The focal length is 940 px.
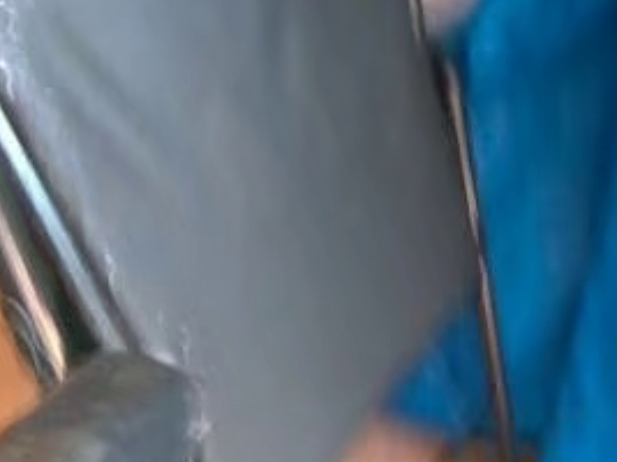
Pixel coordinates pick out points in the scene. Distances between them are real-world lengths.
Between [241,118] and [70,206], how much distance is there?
0.438 ft

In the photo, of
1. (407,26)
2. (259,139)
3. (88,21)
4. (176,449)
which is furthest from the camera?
(407,26)

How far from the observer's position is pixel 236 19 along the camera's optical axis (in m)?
0.569

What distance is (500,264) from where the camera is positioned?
33.65 inches

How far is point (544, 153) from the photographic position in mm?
814

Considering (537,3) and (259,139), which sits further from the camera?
(537,3)

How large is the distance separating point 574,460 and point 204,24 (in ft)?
1.700

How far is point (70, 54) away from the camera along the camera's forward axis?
18.67 inches

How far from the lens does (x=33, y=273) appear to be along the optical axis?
46.2 cm

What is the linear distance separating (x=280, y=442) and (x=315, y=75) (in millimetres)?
238

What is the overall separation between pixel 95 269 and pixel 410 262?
1.026 ft

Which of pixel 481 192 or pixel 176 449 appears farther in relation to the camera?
pixel 481 192

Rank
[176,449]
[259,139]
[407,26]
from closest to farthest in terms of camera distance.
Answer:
[176,449] < [259,139] < [407,26]

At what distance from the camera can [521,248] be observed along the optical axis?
0.846m

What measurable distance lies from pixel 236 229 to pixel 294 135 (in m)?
0.084

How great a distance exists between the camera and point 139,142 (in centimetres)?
50.5

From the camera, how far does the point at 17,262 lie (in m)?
0.458

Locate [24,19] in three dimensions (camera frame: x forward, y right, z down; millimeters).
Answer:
(455, -125, -93)

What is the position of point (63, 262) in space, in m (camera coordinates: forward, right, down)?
(0.470, -0.116, 0.016)

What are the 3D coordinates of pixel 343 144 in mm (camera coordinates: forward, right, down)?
(652, 25, -58)

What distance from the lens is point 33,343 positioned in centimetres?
46.7

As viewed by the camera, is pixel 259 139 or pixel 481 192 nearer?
pixel 259 139

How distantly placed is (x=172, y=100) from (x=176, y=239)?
0.242ft
